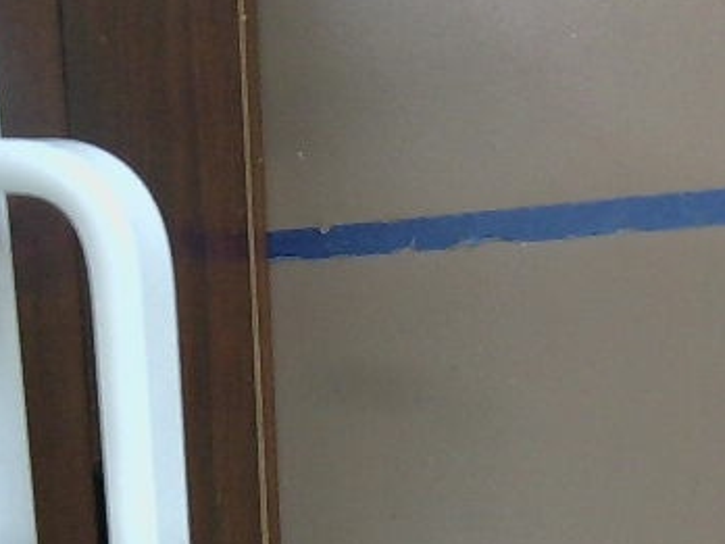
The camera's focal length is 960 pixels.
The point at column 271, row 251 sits 29.2 cm from the camera.
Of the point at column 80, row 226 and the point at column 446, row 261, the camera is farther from the point at column 446, row 261.
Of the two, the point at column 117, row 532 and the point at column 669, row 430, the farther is the point at column 669, row 430.
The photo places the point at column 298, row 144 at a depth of 28.7 cm.
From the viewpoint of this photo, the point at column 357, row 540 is 29.8 cm away.
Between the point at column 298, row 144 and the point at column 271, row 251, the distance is 3.3 cm.
